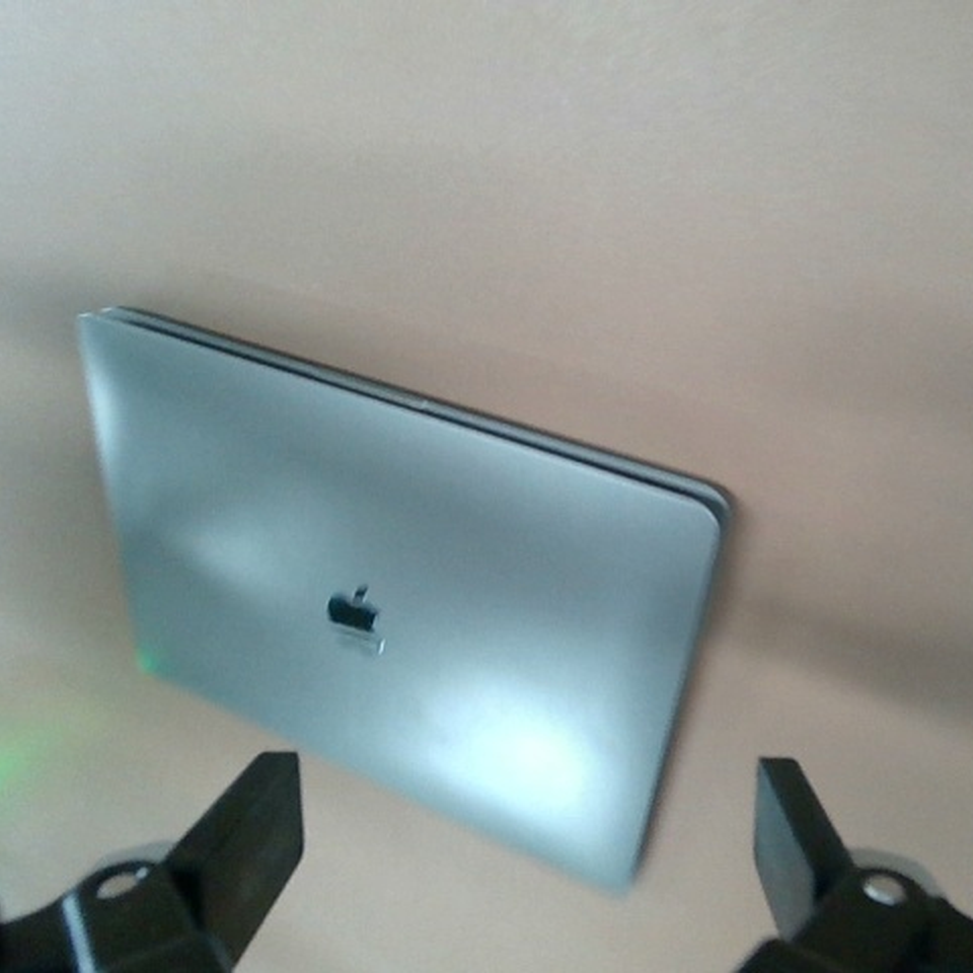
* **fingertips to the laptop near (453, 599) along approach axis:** 17.5 centimeters
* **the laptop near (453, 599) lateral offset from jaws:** Left 4.5 centimeters
